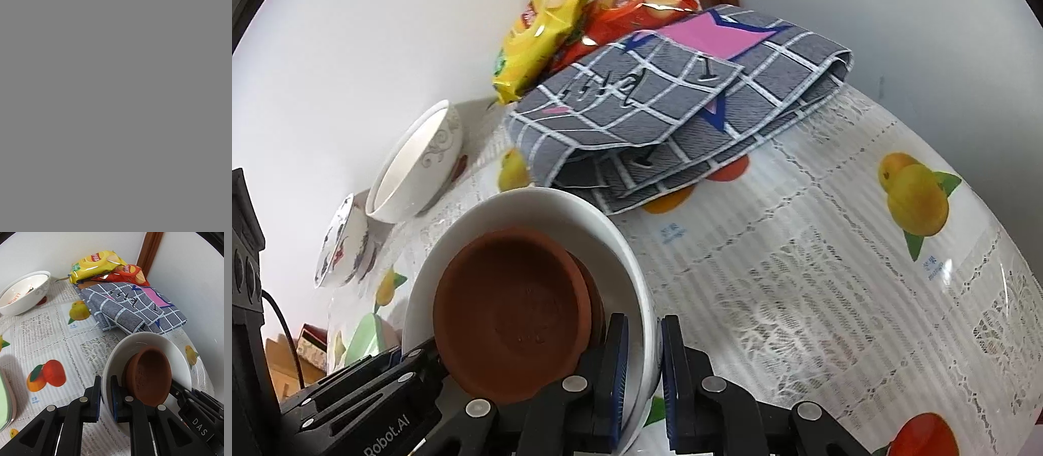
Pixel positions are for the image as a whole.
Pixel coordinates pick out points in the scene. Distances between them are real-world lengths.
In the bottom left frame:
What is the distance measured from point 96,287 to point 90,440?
1.074ft

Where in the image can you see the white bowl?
(150,345)

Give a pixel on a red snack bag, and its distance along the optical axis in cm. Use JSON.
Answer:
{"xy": [126, 275], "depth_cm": 30.3}

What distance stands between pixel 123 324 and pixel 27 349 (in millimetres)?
202

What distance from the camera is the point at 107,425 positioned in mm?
139

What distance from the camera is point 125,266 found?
1.064 feet

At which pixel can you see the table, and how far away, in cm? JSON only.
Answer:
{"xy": [66, 335], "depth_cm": 20.7}

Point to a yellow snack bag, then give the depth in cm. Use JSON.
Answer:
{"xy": [95, 264], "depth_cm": 26.0}

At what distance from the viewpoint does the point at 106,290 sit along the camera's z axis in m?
0.248

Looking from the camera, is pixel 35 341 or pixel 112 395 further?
pixel 35 341

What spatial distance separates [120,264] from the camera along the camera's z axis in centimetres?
25.8

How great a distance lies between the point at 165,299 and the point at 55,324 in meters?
0.338

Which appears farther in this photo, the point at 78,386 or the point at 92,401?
the point at 78,386

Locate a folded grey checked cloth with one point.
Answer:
(129, 307)

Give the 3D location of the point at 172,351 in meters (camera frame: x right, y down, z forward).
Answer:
(0.084, 0.009, 0.130)

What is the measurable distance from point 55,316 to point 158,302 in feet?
0.945

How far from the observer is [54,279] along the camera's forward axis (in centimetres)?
31.8

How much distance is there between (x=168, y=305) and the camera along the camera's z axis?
0.289 metres

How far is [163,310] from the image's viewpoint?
278 millimetres

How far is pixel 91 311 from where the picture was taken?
0.783 ft

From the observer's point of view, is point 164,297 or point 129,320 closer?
point 129,320

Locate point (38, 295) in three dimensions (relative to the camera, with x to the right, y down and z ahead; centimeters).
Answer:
(-17.9, -12.5, 19.9)
